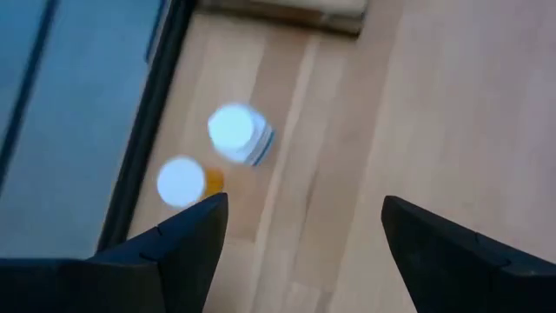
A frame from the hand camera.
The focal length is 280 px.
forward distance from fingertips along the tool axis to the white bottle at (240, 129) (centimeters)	13
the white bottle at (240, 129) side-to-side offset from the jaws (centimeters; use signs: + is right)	-4
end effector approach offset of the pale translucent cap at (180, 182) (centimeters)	13
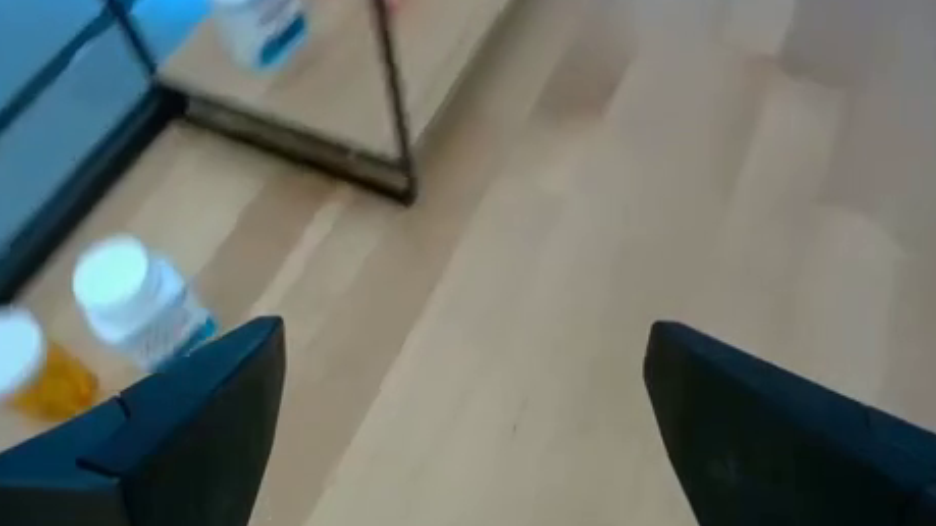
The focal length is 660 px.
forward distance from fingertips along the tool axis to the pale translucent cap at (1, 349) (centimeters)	19
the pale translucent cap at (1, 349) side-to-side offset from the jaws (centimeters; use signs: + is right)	-21
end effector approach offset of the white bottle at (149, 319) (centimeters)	20
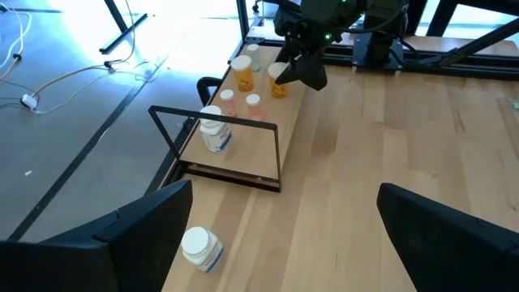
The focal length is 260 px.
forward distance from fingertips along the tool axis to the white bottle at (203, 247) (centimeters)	19
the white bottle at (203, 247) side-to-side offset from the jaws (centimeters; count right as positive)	-9
